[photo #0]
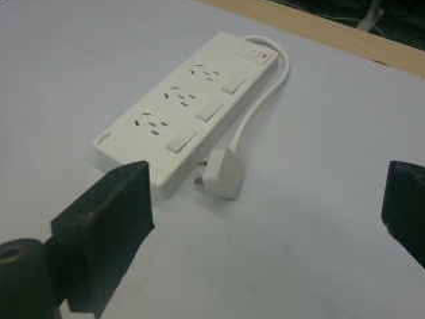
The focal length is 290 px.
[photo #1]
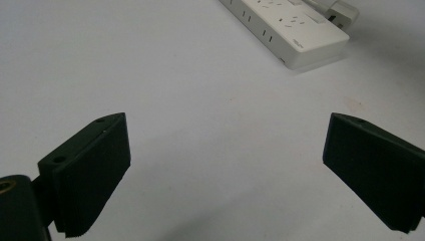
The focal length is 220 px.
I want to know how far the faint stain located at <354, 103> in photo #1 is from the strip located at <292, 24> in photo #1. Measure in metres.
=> 0.11
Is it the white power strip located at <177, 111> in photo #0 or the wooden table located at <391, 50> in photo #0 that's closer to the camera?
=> white power strip
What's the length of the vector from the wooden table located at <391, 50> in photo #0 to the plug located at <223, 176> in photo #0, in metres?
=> 0.34
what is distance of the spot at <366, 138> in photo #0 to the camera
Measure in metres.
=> 0.29
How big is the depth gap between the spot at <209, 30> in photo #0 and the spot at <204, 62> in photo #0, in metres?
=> 0.08
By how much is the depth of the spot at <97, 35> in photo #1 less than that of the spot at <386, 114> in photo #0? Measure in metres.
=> 0.08
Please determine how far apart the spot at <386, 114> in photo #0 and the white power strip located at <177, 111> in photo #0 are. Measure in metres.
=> 0.23
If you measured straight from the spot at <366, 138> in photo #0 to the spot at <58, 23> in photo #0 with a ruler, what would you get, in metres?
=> 0.45
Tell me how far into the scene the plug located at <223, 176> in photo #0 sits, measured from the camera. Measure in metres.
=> 0.24
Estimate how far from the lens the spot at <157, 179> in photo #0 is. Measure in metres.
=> 0.25
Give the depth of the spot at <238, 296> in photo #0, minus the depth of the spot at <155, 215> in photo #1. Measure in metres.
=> 0.08
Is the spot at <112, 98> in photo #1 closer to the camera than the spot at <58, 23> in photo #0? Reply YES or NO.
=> YES
